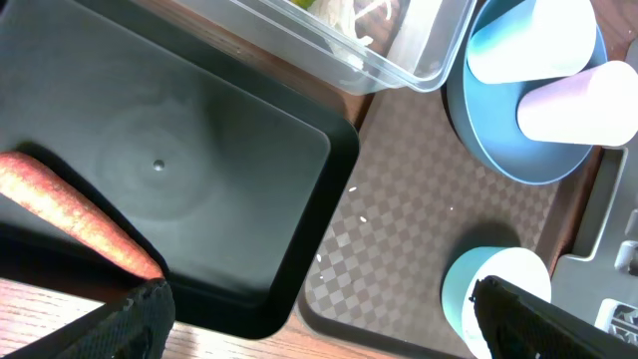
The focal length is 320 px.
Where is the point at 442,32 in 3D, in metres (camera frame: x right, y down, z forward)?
(0.089, -0.109, 0.237)

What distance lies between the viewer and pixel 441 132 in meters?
0.336

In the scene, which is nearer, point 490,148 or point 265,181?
point 265,181

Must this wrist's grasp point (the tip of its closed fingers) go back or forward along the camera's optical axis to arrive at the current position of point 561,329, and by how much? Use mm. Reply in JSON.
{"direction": "back", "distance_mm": 32}

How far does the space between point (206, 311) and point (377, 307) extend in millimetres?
164

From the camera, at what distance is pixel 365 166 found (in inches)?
12.17

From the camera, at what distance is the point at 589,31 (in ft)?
0.882

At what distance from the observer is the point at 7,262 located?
0.208m

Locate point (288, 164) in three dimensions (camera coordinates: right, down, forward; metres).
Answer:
(-0.029, -0.014, 0.284)

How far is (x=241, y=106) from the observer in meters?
0.268

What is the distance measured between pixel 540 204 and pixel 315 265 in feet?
0.967

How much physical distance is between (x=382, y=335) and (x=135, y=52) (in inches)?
13.26

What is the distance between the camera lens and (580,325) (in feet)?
0.208

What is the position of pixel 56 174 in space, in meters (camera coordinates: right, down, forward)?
(-0.190, -0.004, 0.229)

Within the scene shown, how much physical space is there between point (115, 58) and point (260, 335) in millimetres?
234

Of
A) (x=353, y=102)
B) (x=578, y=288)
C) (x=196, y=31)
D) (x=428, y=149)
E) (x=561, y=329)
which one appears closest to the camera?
(x=561, y=329)

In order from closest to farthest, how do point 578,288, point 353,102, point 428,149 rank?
point 353,102, point 428,149, point 578,288

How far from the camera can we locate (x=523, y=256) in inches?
12.81

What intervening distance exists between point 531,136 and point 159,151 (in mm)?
380

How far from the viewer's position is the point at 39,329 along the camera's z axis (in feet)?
0.767

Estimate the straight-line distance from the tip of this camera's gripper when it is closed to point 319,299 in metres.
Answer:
0.222

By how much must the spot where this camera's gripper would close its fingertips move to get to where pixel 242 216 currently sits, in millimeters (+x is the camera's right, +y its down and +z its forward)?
(-66, -3, 179)

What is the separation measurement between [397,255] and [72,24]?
33.0cm

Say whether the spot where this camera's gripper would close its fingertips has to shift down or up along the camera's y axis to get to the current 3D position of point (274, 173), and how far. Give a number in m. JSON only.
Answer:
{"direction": "up", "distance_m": 0.040}

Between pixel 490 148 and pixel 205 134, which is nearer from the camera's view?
pixel 205 134

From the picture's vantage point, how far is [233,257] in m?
0.274
